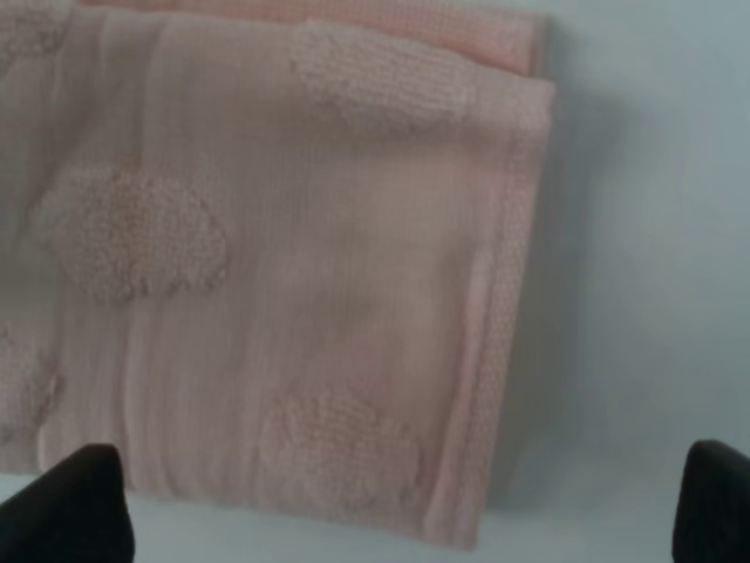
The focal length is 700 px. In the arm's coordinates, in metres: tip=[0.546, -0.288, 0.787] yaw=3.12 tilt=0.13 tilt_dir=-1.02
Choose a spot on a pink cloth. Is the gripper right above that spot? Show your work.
Pink cloth: pixel (266, 219)
Spot straight below the gripper: (406, 357)
Gap right in the picture ≈ -0.033 m
Gap up in the picture ≈ 0.032 m
Picture right, in the arm's axes = (cos(yaw), sin(yaw)) = (cos(3.12), sin(3.12)) = (-1.000, 0.022)
Picture up, in the arm's axes = (-sin(yaw), cos(yaw)) = (-0.022, -1.000)
Move = gap right × picture right + gap up × picture up = -0.033 × (-1.000, 0.022) + 0.032 × (-0.022, -1.000) = (0.032, -0.033) m
Target = tip + move = (0.546, -0.288) + (0.032, -0.033) = (0.578, -0.321) m
Distance to move = √(0.032² + (-0.033)²) = 0.046 m
Lined up (within 0.02 m)? 0.046 ≥ 0.02, so no
